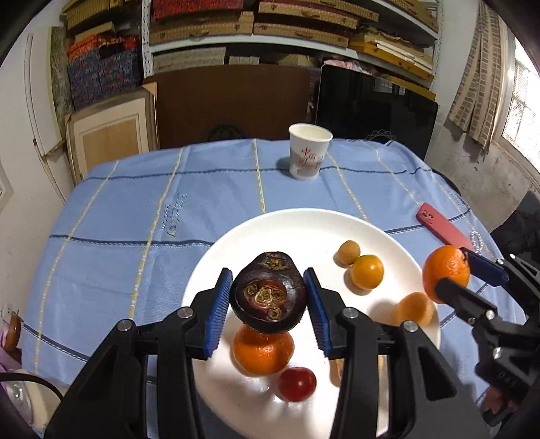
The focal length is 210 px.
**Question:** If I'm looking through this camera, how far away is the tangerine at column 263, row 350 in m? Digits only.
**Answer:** 0.126

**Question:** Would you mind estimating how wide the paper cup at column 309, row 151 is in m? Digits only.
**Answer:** 0.062

